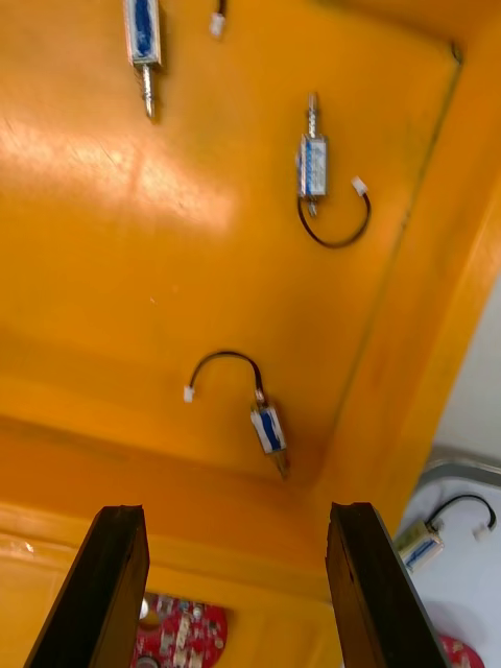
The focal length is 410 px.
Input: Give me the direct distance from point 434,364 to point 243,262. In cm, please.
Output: About 11.3 centimetres
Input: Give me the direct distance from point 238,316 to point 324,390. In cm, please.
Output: About 7.0 centimetres
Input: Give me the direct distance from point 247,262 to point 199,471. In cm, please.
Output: About 13.2 centimetres
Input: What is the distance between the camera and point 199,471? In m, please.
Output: About 0.255 metres
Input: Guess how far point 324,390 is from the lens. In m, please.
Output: About 0.252 metres
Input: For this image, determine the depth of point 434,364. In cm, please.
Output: About 18.2 centimetres
